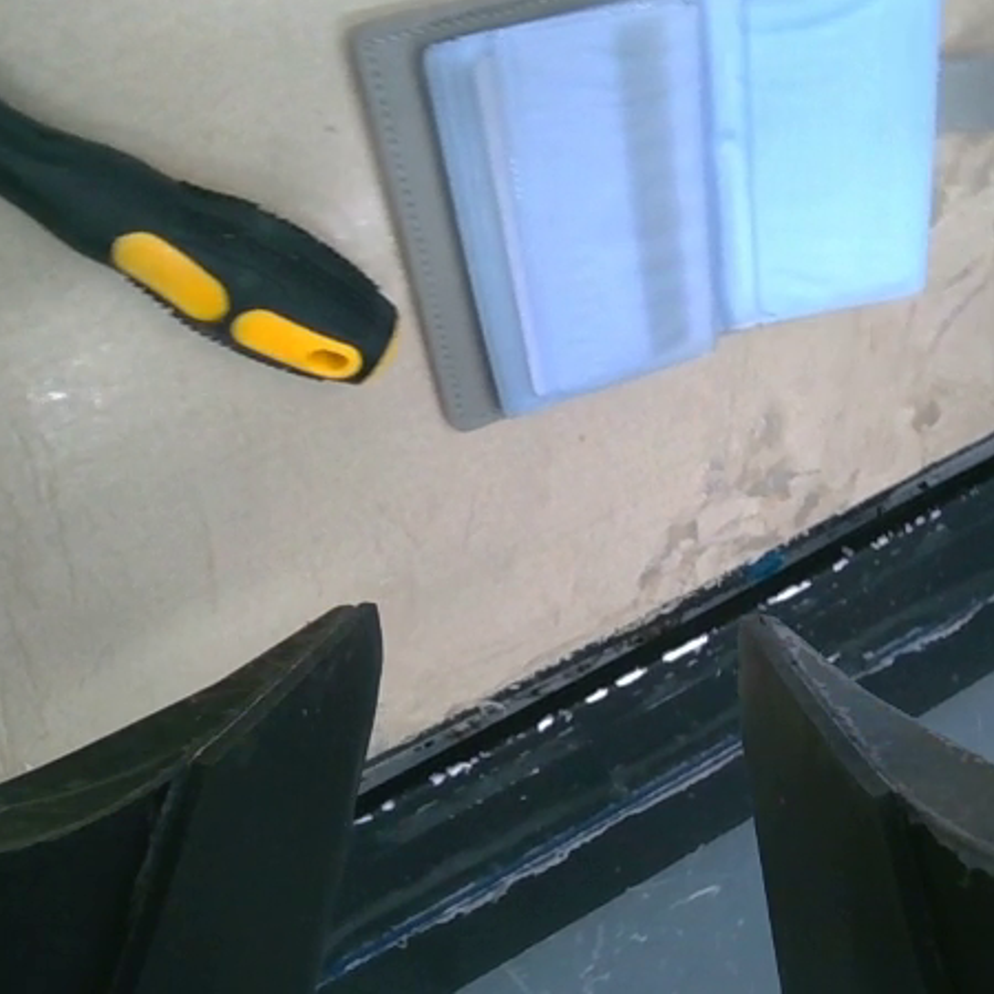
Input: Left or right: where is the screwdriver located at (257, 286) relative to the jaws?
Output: The answer is left.
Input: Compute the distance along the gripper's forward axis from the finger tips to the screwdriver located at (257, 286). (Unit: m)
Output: 0.077 metres ahead.
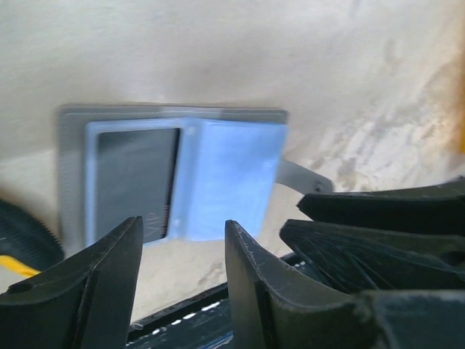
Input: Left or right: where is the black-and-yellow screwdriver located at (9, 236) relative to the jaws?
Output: The answer is left.
